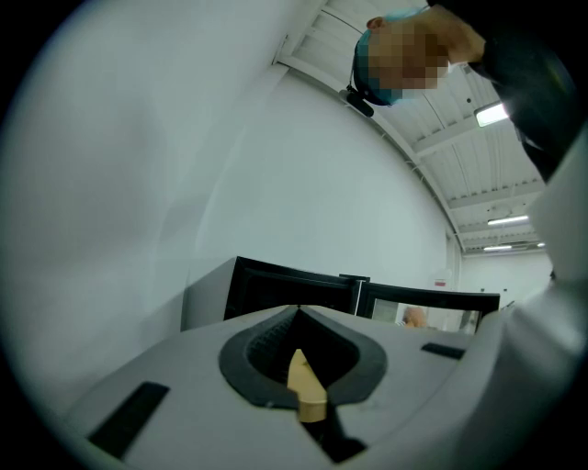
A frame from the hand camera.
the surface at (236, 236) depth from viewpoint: 23.5 in
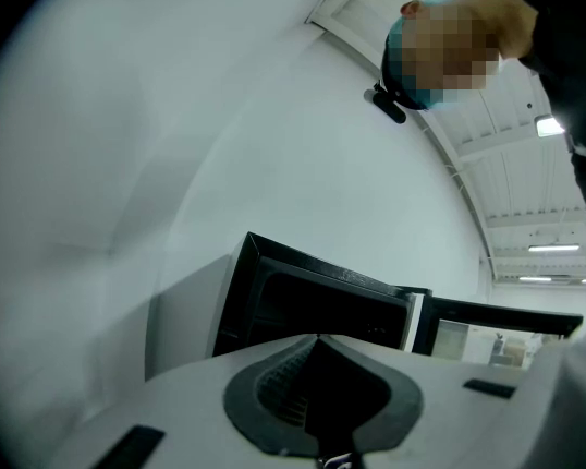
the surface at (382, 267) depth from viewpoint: 29.0 in
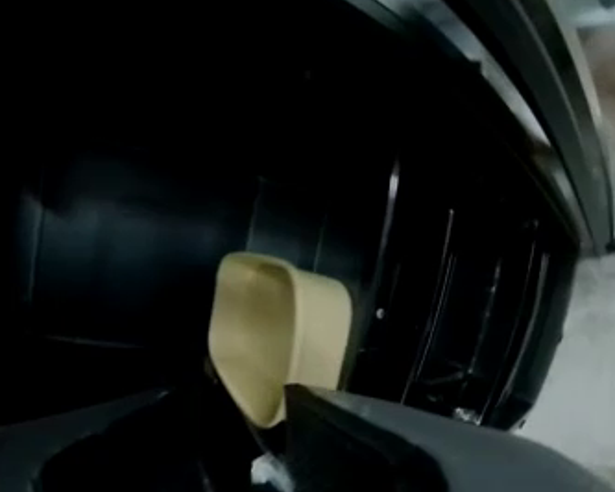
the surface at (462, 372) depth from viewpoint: 20.7 in
